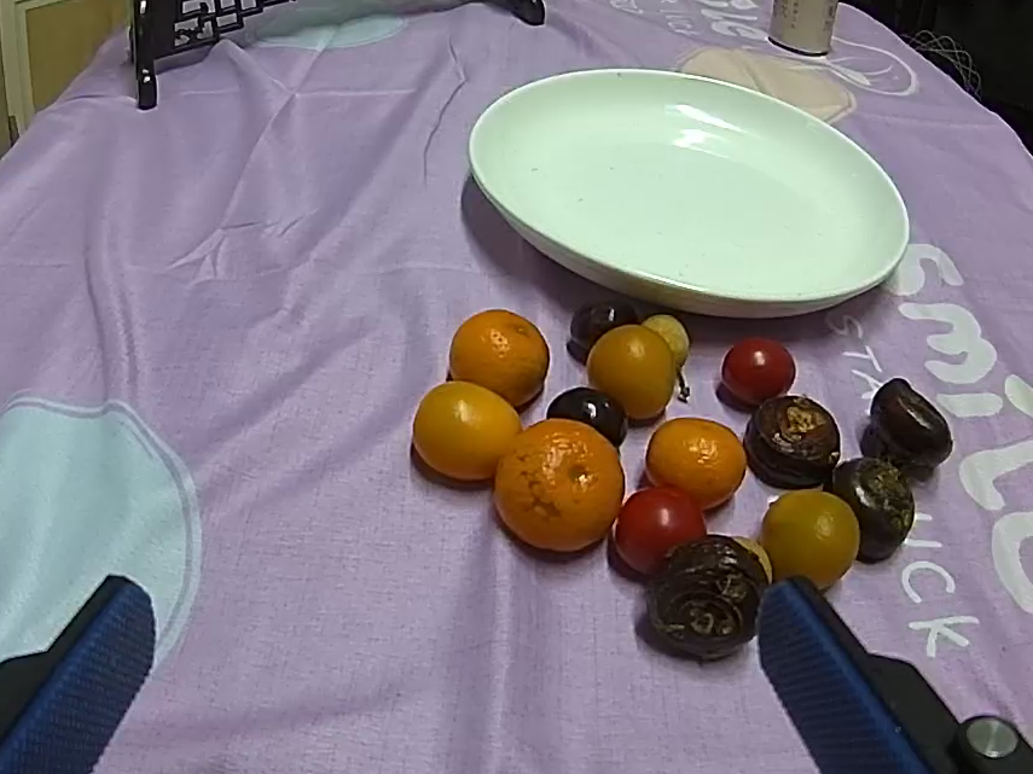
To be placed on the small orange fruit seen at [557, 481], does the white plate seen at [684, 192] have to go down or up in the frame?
down
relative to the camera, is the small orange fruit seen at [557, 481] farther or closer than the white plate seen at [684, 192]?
closer
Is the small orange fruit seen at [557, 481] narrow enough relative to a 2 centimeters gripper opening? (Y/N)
N
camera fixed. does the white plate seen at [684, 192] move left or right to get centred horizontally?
left
